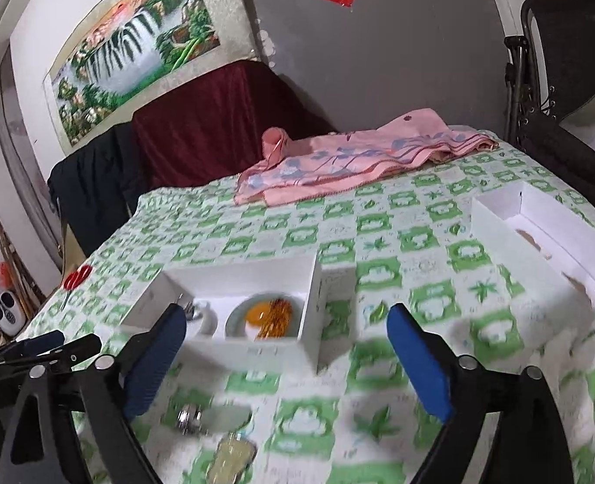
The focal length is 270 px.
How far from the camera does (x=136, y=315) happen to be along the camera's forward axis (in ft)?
0.75

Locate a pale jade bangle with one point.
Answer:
(240,320)

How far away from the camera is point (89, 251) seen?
88.9 centimetres

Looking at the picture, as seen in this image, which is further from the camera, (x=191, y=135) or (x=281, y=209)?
(x=191, y=135)

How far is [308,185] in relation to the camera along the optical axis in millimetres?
429

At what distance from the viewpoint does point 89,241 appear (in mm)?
867

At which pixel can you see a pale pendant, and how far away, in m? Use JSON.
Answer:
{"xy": [229, 459], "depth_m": 0.129}

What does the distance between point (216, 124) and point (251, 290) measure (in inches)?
19.62

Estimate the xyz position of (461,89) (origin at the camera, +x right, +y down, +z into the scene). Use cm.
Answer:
(48.6, -43.9, 58.0)

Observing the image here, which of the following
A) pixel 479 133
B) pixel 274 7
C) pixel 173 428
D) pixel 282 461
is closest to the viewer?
pixel 282 461

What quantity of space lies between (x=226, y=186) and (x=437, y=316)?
1.781 feet

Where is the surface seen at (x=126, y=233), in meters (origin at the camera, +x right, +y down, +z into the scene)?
(-0.420, -0.019, 0.564)

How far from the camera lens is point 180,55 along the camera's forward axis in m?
0.65

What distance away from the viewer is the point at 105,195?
82.2 cm

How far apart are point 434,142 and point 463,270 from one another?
0.34m

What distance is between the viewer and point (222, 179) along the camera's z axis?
634 mm

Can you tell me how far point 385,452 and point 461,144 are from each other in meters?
0.51

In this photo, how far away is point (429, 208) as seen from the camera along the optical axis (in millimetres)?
313

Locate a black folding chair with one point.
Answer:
(572, 80)

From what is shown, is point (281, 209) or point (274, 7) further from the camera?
point (274, 7)

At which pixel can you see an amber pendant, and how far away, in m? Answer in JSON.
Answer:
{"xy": [260, 311], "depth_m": 0.232}

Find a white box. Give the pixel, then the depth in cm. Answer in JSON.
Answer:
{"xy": [311, 297], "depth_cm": 19.2}

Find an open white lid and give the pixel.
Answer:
(549, 232)
